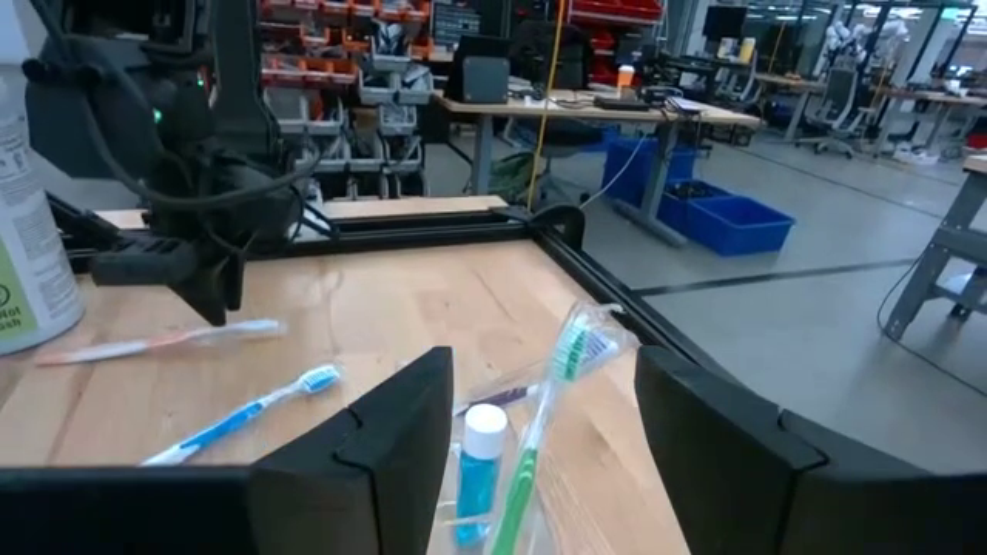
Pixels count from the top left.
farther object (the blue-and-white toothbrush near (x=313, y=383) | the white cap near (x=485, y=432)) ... The blue-and-white toothbrush
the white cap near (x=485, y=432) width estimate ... 21 mm
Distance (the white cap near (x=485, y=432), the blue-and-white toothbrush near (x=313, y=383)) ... 203 mm
